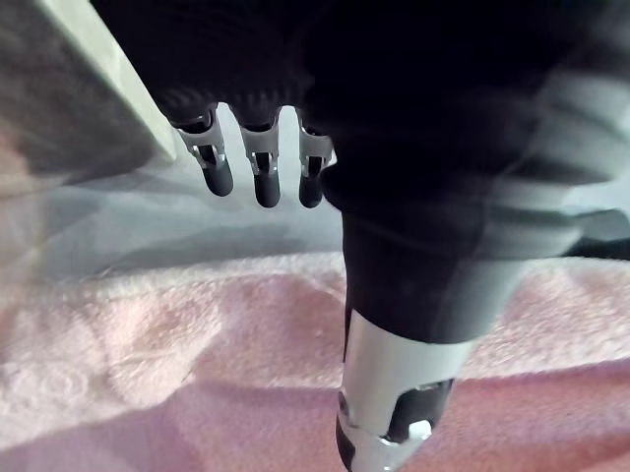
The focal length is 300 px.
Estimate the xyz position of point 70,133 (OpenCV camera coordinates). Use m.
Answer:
(-0.127, -0.056, 0.148)

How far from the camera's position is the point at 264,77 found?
72 mm

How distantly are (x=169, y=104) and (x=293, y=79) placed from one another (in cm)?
5.1

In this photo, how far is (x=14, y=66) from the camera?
0.348 feet

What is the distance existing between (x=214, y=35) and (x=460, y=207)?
61 mm

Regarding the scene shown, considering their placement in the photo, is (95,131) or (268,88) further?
(95,131)

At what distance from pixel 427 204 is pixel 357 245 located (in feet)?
0.06

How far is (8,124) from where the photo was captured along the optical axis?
131 millimetres

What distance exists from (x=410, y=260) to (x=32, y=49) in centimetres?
14.8

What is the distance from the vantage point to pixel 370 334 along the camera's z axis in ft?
0.22

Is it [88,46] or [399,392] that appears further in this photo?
[88,46]

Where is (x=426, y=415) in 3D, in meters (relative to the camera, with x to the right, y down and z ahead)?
(0.025, 0.041, 0.072)

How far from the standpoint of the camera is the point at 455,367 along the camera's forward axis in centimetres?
6.3

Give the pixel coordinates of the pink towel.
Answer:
(176,354)

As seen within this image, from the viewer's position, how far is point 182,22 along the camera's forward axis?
6.0cm

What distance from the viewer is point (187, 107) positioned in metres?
0.09

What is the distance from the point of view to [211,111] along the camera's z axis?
11.7cm

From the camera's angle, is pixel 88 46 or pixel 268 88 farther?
pixel 88 46
